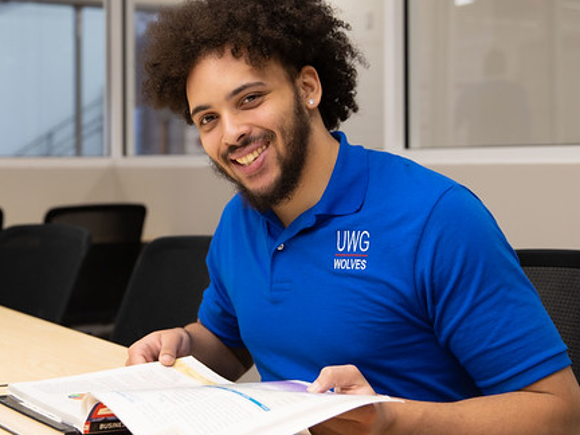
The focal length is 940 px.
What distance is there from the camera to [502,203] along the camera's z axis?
3.11m

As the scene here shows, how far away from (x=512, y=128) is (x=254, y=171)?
1.98 m

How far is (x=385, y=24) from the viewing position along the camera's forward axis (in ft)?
11.8

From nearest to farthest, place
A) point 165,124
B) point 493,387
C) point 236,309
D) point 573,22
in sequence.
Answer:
1. point 493,387
2. point 236,309
3. point 573,22
4. point 165,124

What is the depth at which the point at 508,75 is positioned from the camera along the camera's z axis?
129 inches

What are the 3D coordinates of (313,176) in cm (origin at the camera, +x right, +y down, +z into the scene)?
(4, -7, 151)

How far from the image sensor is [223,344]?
1.72 m

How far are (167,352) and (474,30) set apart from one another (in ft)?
7.32

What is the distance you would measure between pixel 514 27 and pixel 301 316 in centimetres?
212

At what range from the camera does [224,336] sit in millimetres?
1717

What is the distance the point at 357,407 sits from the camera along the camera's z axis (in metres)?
1.09

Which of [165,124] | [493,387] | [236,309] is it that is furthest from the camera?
[165,124]

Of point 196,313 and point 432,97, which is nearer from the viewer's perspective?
point 196,313

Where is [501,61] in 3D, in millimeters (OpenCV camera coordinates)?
(724, -540, 3309)

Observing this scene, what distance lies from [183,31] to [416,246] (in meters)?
0.55

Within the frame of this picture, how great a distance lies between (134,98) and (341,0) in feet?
6.29

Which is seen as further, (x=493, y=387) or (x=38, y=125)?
(x=38, y=125)

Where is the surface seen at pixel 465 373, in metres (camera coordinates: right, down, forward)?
(0.25, 0.23, 1.42)

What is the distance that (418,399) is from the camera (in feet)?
4.65

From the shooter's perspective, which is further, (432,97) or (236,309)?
(432,97)

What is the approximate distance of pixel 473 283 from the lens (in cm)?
129

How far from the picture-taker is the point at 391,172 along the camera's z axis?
1462 mm

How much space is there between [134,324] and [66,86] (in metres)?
3.50
